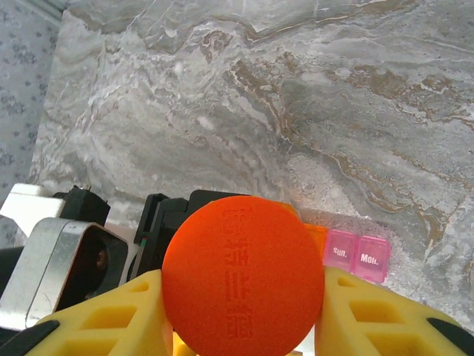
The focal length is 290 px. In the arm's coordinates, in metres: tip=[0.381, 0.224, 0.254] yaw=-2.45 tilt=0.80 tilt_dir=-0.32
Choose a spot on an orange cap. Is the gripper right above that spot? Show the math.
Orange cap: pixel (242, 274)
Where the gripper would land: (241, 287)
Offset right in the image ≈ 0.008 m
Offset up in the image ≈ 0.006 m
Image right, in the arm's axes = (cos(yaw), sin(yaw)) = (cos(-2.45), sin(-2.45)) = (-0.770, -0.638)
Image up, in the arm's axes = (-sin(yaw), cos(yaw)) = (0.638, -0.770)
Move = offset right * image right + offset up * image up = 0.008 * (-0.770, -0.638) + 0.006 * (0.638, -0.770) = (-0.002, -0.010) m
Target = tip + move = (0.381, 0.224) + (-0.002, -0.010) = (0.379, 0.214) m
Distance to move = sqrt((-0.002)^2 + (-0.010)^2) = 0.010 m
Lined up (within 0.02 m)? 0.010 < 0.02, so yes
